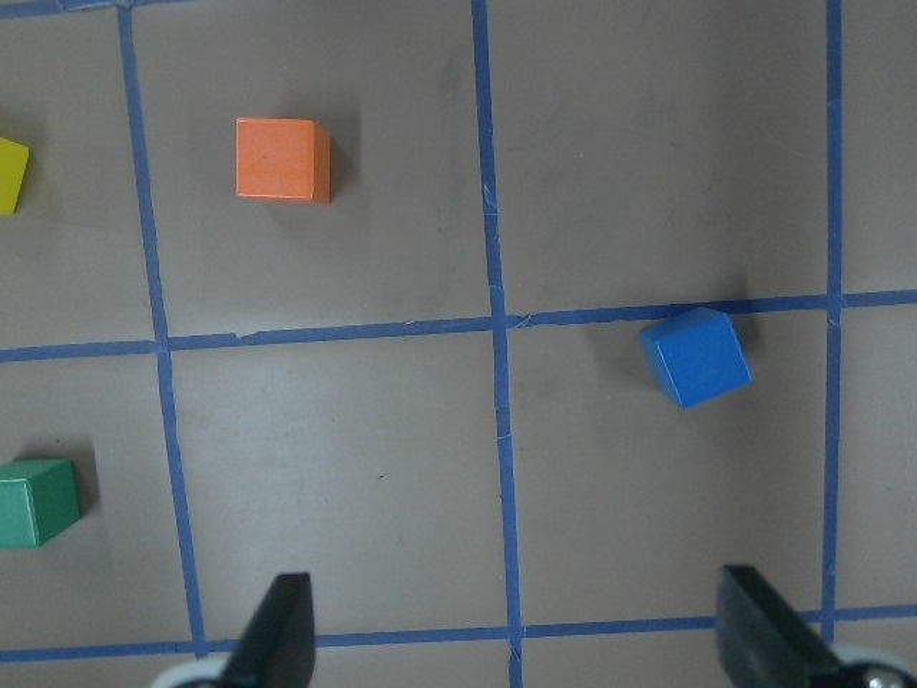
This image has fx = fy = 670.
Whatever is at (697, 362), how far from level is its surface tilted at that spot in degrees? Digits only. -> 2
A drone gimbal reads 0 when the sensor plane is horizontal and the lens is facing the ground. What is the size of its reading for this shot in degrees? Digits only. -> 8
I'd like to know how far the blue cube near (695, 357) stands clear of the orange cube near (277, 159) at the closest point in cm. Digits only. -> 22.8
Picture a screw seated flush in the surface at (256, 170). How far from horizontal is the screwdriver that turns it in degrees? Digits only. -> 87
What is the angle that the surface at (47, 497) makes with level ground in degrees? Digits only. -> 88
